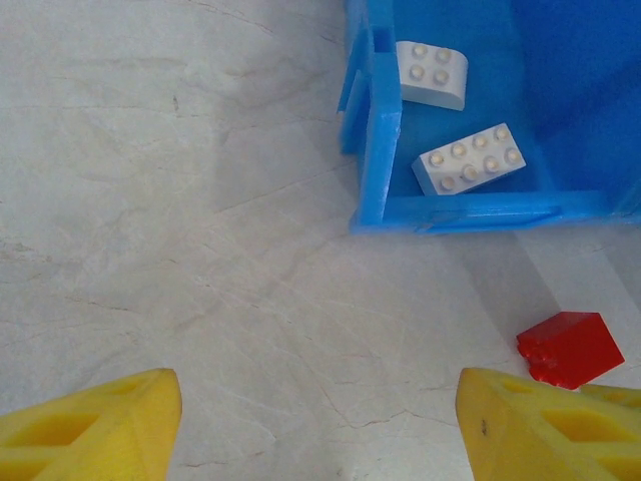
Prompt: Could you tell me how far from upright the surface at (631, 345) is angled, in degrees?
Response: 90°

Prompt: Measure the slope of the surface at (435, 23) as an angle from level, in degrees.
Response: 0°

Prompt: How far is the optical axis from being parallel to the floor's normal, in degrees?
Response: 10°

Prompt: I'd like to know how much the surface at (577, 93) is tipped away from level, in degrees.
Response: 88°

